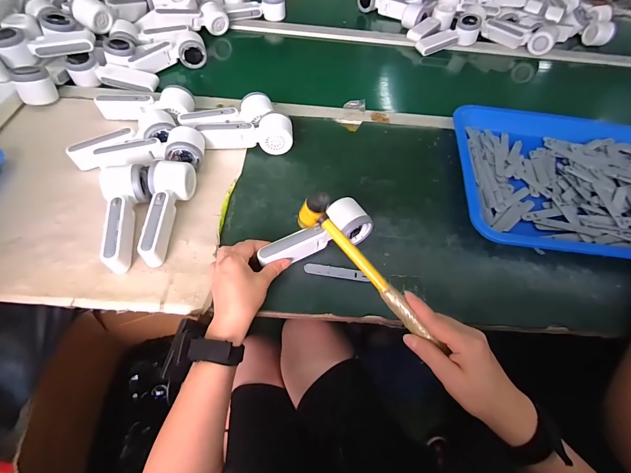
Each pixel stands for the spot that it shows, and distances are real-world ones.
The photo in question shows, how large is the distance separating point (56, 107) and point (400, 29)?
859 mm

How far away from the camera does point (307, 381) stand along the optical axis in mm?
537

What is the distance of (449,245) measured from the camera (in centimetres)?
50.8

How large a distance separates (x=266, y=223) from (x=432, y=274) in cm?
26.4

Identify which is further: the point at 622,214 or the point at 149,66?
the point at 149,66

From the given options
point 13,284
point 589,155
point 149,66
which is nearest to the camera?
point 13,284

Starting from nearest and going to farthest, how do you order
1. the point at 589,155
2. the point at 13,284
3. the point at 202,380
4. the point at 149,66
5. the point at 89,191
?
the point at 202,380
the point at 13,284
the point at 89,191
the point at 589,155
the point at 149,66

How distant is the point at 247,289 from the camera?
0.388 m

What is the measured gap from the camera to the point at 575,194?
0.558 meters

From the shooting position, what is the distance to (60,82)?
2.096 ft

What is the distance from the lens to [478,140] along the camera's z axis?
629 mm

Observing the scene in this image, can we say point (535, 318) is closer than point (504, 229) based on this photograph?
Yes

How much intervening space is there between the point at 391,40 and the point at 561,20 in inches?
20.34

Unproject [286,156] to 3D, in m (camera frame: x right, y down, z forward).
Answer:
(-0.053, -0.146, 0.597)

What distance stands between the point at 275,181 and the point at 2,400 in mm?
546

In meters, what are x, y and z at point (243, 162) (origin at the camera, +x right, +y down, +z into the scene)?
(-0.128, -0.131, 0.577)

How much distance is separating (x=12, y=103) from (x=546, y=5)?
1335 mm

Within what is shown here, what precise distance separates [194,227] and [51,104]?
1.383ft

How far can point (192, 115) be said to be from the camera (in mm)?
578

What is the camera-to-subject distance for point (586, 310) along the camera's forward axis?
1.511ft

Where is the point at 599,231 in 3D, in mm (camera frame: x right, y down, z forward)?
(448, -7, 513)

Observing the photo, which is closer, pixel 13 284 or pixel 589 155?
pixel 13 284

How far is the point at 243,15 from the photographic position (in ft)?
2.806
